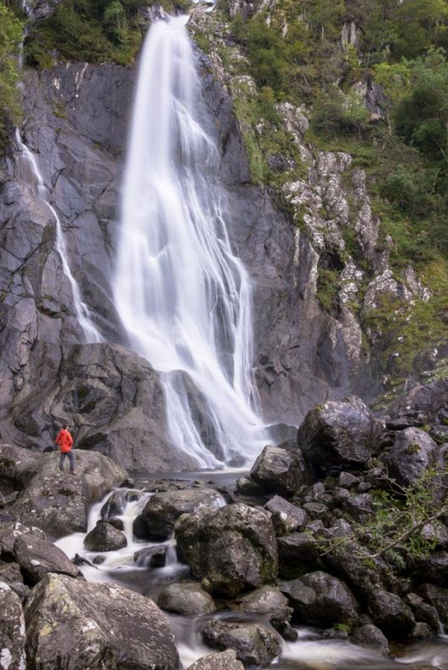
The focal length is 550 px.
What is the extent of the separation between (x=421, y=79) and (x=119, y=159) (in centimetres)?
1627

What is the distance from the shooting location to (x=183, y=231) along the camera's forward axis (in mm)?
23952

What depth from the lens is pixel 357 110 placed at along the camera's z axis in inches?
1233

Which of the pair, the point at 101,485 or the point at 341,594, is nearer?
the point at 341,594

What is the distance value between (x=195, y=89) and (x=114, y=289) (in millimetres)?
14922

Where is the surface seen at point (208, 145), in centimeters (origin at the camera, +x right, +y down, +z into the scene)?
(-81, -972, 2768)

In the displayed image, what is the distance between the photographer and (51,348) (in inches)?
660

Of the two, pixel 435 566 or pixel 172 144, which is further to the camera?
pixel 172 144

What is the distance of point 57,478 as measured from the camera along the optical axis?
10.8 m

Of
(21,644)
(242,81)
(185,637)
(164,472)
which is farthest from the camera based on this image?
(242,81)

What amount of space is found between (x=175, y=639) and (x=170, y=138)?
24.3m

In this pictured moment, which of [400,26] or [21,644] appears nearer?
[21,644]

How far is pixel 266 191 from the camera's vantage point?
88.3ft

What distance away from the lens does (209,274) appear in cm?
2309

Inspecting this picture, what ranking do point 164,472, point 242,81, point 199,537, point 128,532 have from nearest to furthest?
point 199,537 → point 128,532 → point 164,472 → point 242,81

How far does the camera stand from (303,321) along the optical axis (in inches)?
937

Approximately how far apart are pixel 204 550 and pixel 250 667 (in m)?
2.06

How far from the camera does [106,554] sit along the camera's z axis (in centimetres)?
939

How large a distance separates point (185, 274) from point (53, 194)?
239 inches

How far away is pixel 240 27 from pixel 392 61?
1044cm

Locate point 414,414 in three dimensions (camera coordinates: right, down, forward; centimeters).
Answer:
(441, 185, 1286)

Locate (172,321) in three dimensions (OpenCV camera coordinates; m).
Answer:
(-2.00, -0.52, 21.21)

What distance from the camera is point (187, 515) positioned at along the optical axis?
8863mm
